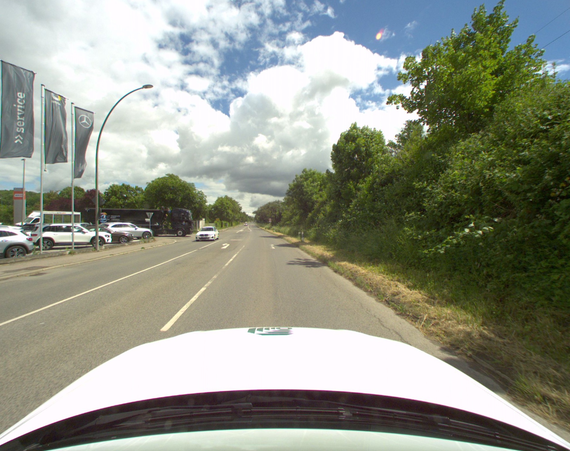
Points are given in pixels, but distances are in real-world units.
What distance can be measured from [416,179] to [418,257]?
321 cm

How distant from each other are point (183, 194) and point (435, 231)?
43.6 metres

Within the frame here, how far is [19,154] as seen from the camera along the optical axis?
11848 millimetres

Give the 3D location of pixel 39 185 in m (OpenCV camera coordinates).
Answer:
(-13.10, -2.07, 13.63)

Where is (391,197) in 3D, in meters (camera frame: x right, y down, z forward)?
(4.41, -1.17, 11.80)

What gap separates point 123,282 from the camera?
23.3 ft

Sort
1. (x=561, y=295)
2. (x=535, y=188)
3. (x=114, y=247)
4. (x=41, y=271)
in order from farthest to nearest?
(x=114, y=247), (x=41, y=271), (x=535, y=188), (x=561, y=295)

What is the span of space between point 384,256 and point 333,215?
45.6 ft

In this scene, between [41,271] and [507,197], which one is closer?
[507,197]

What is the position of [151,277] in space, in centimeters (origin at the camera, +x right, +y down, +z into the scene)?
(-393, 151, 777)

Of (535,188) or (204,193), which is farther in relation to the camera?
(204,193)

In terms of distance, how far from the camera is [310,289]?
650 centimetres

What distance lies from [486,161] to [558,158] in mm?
1967

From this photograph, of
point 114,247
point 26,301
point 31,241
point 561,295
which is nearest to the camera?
point 561,295

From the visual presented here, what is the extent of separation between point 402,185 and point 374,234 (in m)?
2.48

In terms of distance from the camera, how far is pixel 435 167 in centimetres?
1049

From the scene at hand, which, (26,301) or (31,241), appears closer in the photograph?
(26,301)

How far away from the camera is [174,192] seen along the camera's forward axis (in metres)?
45.3

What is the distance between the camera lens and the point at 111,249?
16831 mm

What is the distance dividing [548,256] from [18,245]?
61.7 feet

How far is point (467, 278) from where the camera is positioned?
587 cm

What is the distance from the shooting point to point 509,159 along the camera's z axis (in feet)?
19.4

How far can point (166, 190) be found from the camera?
44275mm
